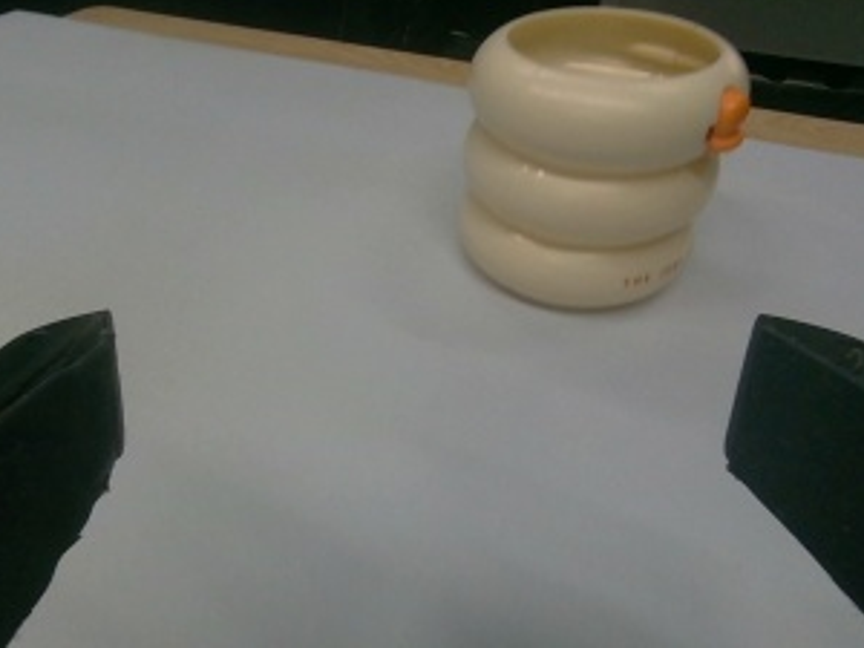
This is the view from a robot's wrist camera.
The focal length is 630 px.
Input: How much is the width of the cream ringed holder? In centimetres, please. Round it.
Output: 10 cm
